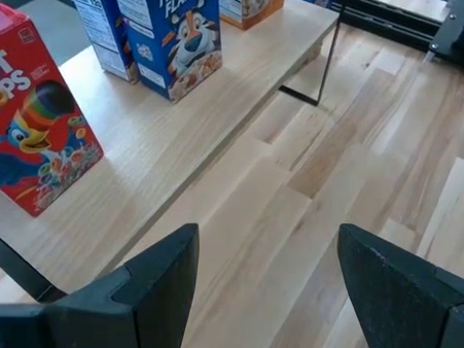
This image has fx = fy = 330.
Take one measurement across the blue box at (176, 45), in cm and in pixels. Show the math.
Actual size ≈ 8.0 cm
Endpoints: (132, 48), (220, 43)
Size in pixels = √((220 - 132)² + (48 - 43)²) = 88 px
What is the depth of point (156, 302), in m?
0.07
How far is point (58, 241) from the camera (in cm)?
23.6
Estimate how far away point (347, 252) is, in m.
0.10
